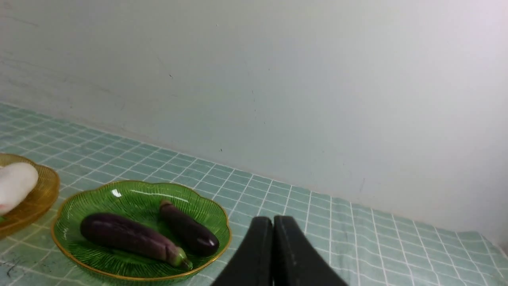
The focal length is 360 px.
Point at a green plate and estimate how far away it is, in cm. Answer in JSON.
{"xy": [129, 199], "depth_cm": 60.4}
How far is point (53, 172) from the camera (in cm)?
59.1
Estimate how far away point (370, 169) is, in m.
0.80
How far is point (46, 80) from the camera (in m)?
0.92
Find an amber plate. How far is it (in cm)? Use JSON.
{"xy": [22, 211], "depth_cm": 54.4}
